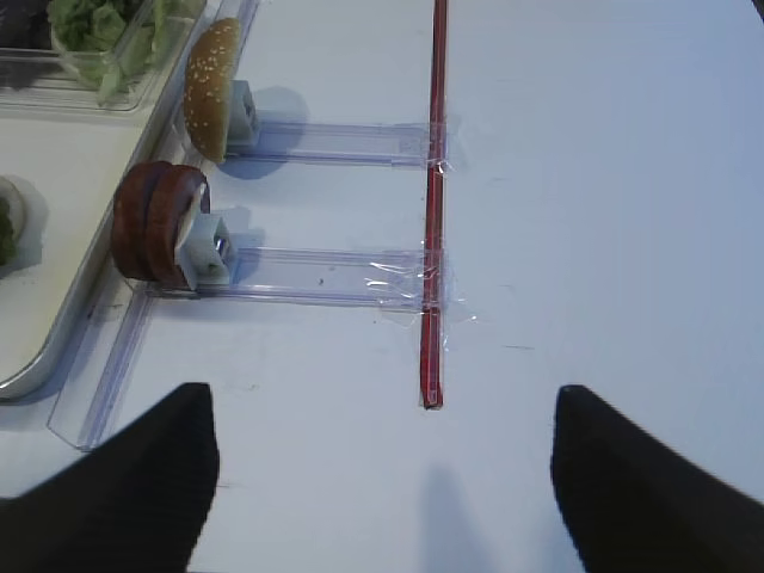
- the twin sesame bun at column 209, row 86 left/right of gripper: left
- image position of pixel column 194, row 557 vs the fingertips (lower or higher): lower
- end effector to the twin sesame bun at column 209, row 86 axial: 247 mm
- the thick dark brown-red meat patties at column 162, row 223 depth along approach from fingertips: 184 mm
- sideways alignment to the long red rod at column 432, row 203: right: 33 mm
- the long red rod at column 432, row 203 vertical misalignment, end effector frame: down: 26 mm
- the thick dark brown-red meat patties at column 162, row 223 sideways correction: left: 111 mm
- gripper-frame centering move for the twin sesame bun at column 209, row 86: left: 97 mm, then up: 48 mm
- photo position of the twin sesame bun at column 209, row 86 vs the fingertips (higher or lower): higher
